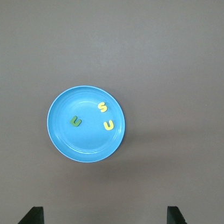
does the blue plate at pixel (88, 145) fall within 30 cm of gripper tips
no
